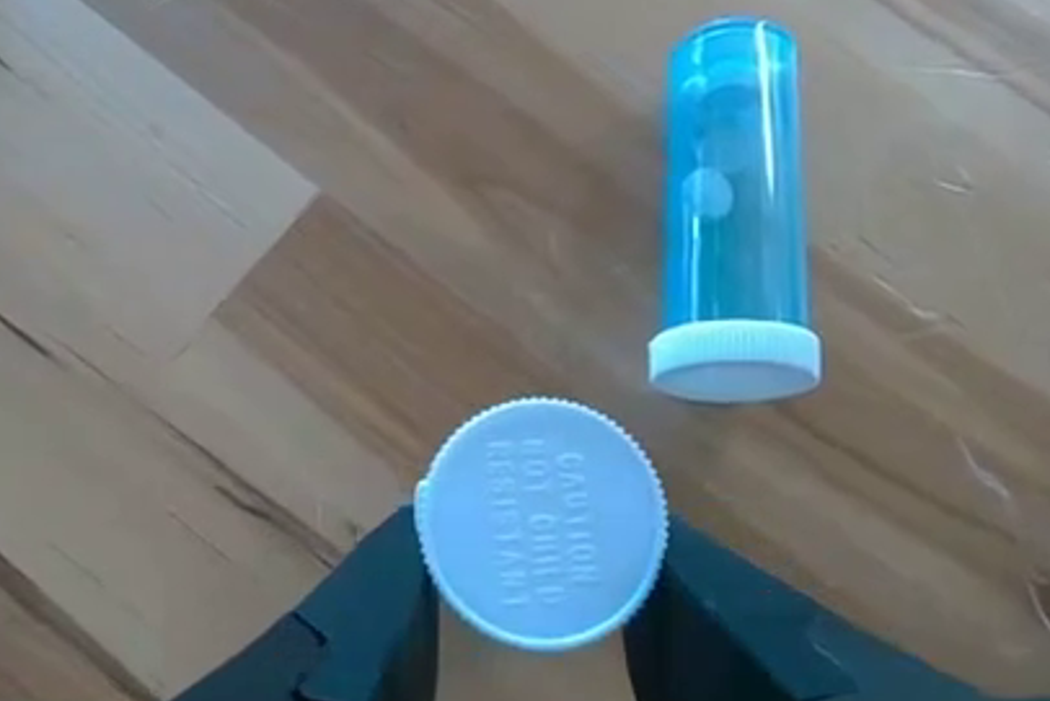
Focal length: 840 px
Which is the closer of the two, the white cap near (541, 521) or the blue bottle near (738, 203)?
Should be the white cap.

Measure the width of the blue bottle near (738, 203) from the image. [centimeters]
Close to 2.3 cm.

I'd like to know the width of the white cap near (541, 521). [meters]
Somewhere near 0.026 m.

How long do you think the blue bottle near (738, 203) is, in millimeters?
67 mm, roughly.

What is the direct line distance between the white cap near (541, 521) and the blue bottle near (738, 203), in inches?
It comes to 3.0 in.

